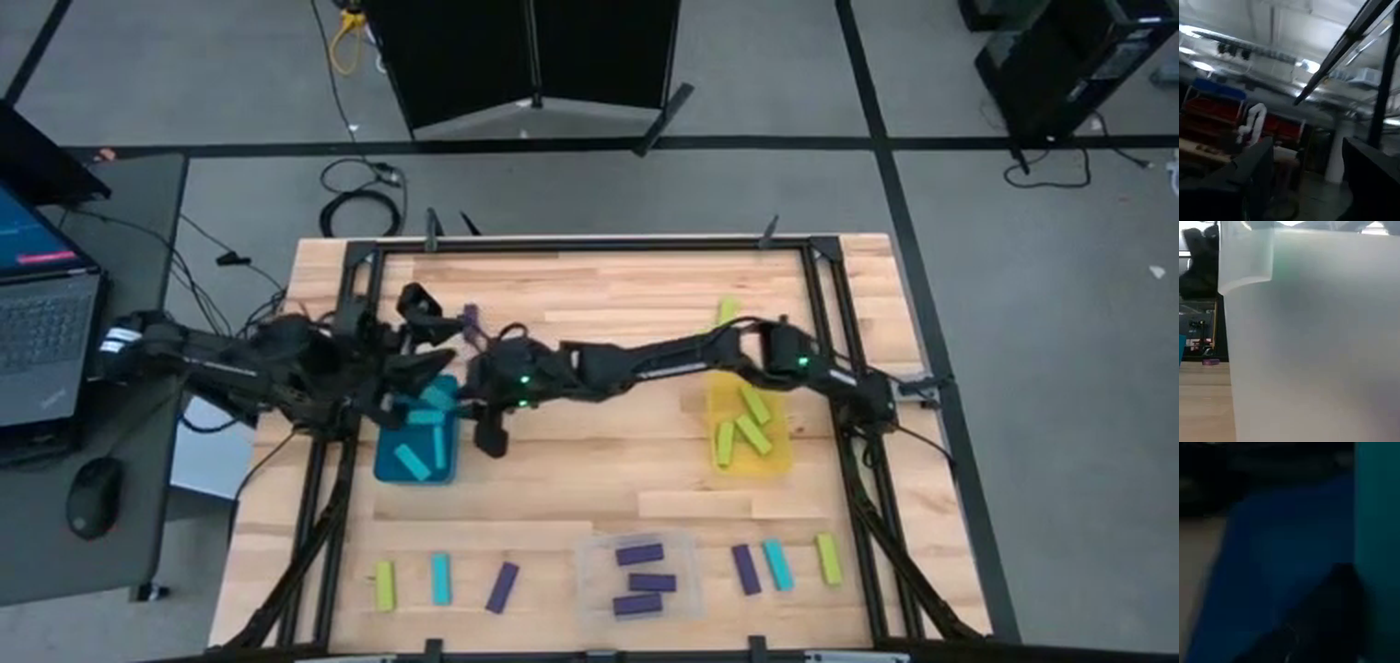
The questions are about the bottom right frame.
<question>Find the depth of the spot at pixel (1314, 645). [inches] Tell me briefly.</question>
<answer>Approximately 2.7 in.</answer>
<question>closer to camera: the spot at pixel (1274, 528) or the spot at pixel (1304, 477)? Tell me briefly.</question>
<answer>Should be the spot at pixel (1274, 528).</answer>
<question>What's the depth of the spot at pixel (1379, 656) in this frame, in inches? Tell me briefly.</question>
<answer>Close to 3.8 in.</answer>
<question>If I'm looking through this camera, how far away is the spot at pixel (1242, 444), in inches? Tell me briefly.</question>
<answer>Approximately 14.9 in.</answer>
<question>How much is the distance from the spot at pixel (1231, 534) to the spot at pixel (1304, 477), in inches? Answer in a sentence.</question>
<answer>They're about 3.8 in apart.</answer>
